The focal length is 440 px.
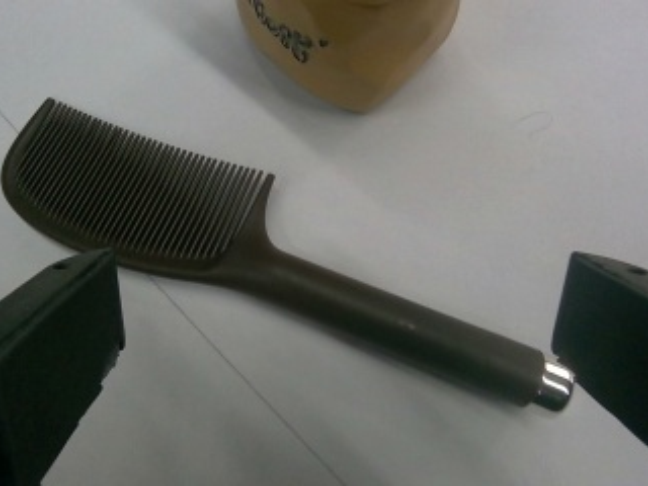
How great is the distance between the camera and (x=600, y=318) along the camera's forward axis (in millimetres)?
86

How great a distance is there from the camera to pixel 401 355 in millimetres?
144

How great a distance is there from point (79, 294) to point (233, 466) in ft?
0.324

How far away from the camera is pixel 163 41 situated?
185 mm

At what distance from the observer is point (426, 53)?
0.513 ft

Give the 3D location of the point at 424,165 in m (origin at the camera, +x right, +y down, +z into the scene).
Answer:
(0.038, -0.030, 0.173)

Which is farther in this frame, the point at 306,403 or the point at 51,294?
the point at 306,403

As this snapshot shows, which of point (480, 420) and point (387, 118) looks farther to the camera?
point (387, 118)

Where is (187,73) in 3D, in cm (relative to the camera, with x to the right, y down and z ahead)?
(-5.8, -7.1, 18.1)

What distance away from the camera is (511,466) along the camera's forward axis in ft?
0.485

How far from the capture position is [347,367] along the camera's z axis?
0.154 metres

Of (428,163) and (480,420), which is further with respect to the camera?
(428,163)

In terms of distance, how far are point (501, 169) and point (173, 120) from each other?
0.430ft

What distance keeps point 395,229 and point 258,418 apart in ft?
0.273

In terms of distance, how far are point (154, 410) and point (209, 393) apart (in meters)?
0.020

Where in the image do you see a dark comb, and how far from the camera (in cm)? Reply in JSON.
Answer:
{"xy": [272, 260], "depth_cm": 14.8}

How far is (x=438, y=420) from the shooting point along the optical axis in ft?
0.494

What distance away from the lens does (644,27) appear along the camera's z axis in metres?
0.188
